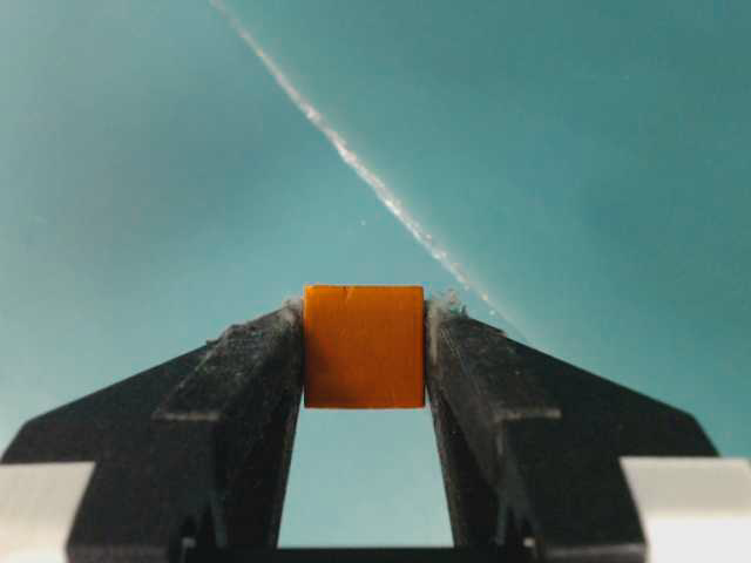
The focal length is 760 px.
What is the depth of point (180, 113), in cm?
34.2
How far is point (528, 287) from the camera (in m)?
0.329
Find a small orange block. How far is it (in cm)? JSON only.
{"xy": [365, 345], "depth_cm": 14.0}
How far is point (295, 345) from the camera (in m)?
0.139
